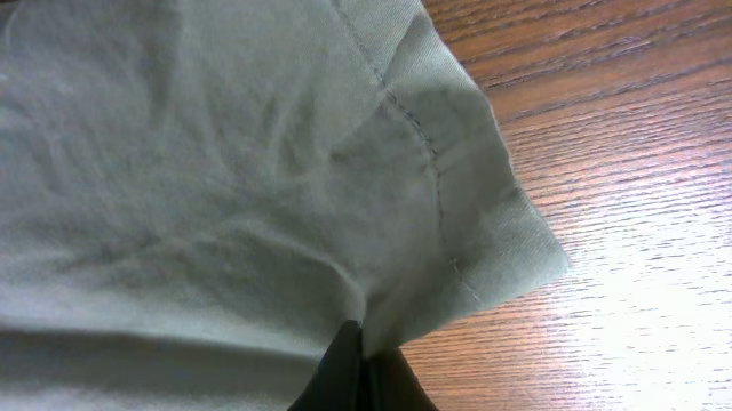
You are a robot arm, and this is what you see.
### Pixel column 150, row 236 nearer to the lens than pixel column 687, row 291? Return a boolean.
false

### Pixel column 299, row 367 nearer to the lens than pixel column 714, row 175? Return a boolean.
false

### What is the depth value of pixel column 665, row 210?
approx. 0.116 meters

### What is the distance between the camera and pixel column 493, row 191?
approx. 0.124 meters

### How far do you reckon pixel column 493, row 191 is from pixel column 150, row 236?
approx. 0.136 meters

### What's the z-distance of pixel column 561, row 289 from the camera?
approx. 0.130 meters

